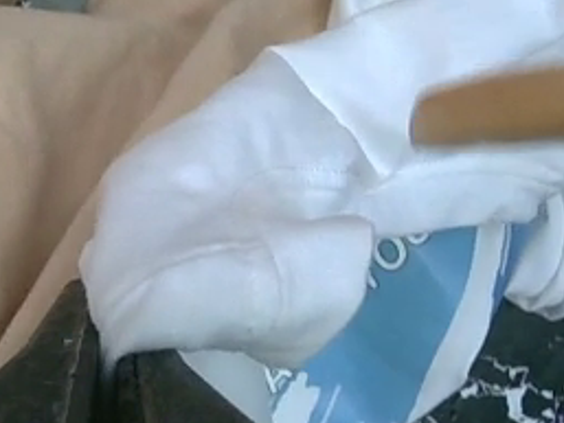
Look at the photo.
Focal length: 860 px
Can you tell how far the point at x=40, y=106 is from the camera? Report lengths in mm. Depth: 231 mm.
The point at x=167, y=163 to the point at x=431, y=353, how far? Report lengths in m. It comes to 0.190 m.
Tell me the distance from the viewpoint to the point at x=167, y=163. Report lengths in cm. It's about 13.4 cm away.
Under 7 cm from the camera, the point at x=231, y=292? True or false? false
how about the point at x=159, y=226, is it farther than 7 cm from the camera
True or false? true
